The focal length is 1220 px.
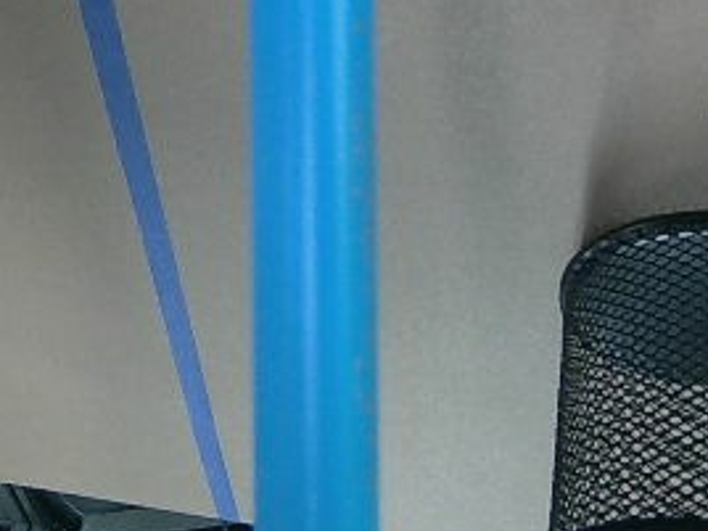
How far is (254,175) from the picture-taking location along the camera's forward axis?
0.417 feet

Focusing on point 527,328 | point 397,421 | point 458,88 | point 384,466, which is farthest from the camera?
point 384,466

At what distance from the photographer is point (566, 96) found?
1.047 feet

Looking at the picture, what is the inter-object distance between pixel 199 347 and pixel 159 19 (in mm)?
159

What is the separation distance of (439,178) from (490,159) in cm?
1.7

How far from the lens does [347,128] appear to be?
4.84 inches

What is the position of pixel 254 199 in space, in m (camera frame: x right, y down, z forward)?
(-0.010, -0.007, 0.128)

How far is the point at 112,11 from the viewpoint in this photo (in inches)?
12.59

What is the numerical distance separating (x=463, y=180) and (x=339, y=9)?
232 mm

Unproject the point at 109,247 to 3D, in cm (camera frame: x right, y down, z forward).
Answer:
(-8.2, -0.6, 40.6)

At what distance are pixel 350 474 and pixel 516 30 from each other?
19.6 centimetres

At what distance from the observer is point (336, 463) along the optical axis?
128mm

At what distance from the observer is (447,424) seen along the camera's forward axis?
0.46 metres

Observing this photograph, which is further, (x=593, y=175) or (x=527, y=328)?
(x=527, y=328)

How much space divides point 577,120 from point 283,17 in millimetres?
215

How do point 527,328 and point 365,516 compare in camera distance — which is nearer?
point 365,516

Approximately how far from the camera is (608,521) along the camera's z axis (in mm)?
305

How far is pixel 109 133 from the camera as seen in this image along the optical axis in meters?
0.36

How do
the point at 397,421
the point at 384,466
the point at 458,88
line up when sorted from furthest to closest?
the point at 384,466 → the point at 397,421 → the point at 458,88

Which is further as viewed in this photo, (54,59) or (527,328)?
(527,328)

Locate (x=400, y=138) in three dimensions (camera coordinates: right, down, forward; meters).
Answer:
(0.013, -0.035, 0.342)

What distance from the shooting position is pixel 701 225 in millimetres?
345

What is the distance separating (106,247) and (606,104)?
0.573 feet
